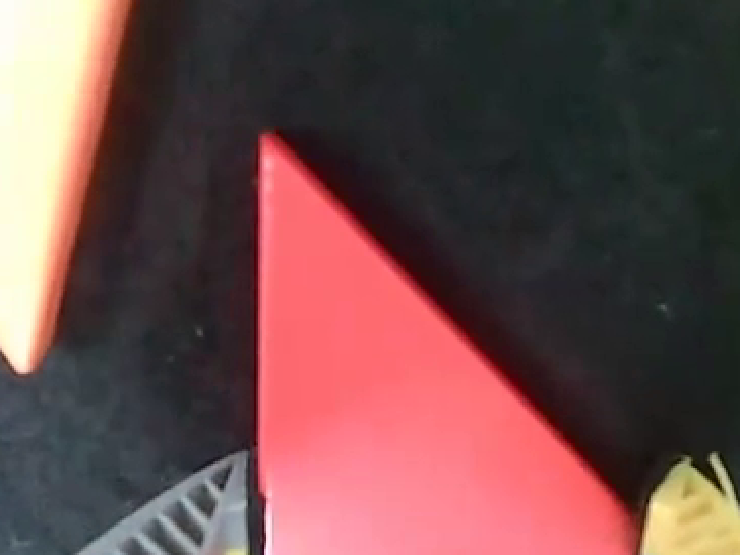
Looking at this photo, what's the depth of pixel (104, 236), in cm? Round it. approximately 11 cm
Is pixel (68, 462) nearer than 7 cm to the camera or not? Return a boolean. false
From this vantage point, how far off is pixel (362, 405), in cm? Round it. approximately 11 cm
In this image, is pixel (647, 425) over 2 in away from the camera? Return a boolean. true
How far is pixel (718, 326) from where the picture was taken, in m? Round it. approximately 0.11 m
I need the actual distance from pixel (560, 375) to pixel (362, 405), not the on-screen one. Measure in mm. approximately 25 mm
